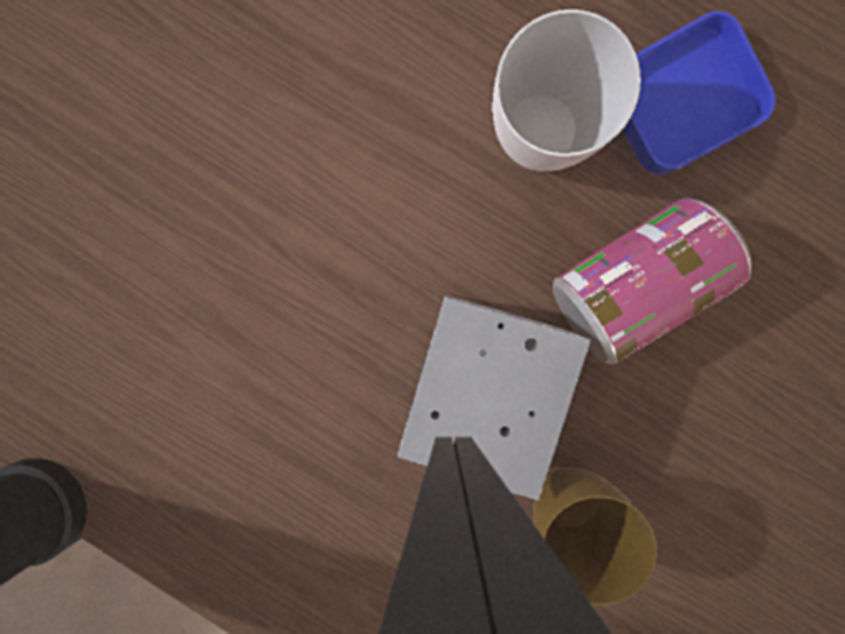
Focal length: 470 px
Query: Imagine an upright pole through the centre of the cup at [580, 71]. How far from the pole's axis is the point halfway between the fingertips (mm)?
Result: 179 millimeters
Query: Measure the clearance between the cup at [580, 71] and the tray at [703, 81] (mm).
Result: 24 millimeters
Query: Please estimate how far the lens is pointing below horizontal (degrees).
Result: 85°
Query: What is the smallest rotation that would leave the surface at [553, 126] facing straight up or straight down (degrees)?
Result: 0°
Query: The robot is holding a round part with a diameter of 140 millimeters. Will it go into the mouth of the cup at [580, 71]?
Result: no
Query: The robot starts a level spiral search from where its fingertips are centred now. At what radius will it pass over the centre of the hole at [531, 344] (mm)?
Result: 53 millimeters
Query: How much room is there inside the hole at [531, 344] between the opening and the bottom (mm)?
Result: 10 millimeters
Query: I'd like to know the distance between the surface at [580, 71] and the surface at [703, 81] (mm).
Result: 108 millimeters
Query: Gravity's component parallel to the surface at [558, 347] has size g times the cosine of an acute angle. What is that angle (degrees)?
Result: 90°
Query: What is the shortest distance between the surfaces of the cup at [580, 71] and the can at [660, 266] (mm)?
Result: 61 millimeters
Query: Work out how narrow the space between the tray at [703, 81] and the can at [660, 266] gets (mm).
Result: 28 millimeters
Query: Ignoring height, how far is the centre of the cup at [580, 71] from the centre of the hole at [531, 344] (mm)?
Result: 159 millimeters
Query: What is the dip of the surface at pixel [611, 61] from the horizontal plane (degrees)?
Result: 87°
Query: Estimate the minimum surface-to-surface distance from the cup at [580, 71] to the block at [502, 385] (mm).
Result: 101 millimeters
